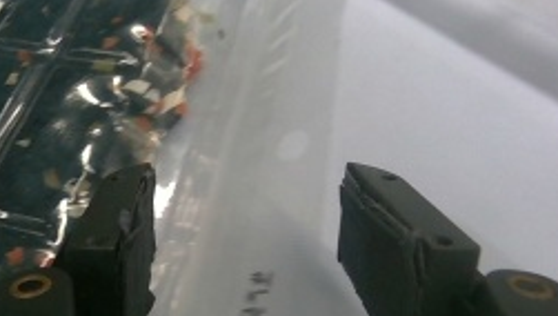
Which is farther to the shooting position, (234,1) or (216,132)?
(234,1)

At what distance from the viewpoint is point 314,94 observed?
15.6 cm

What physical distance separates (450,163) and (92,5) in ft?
0.385

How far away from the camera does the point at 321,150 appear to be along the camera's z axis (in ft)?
0.478

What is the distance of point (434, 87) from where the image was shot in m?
0.158

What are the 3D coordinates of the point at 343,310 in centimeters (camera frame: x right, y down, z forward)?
(1.6, 3.8, 12.2)

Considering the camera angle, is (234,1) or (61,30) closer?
(61,30)

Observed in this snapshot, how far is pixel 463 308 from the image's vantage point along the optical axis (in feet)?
0.234

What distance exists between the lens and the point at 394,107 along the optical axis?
0.506ft

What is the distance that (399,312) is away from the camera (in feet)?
0.253

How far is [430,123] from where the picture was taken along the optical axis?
15.2 cm

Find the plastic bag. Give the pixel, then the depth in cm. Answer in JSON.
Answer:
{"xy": [216, 132], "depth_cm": 14.8}

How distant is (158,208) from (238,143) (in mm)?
31

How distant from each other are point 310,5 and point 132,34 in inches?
2.63

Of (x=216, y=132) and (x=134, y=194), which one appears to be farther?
(x=216, y=132)

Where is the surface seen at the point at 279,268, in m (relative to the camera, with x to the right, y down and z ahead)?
(0.000, 0.029, 0.127)

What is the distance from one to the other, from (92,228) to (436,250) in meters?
0.050

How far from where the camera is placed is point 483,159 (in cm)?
14.6
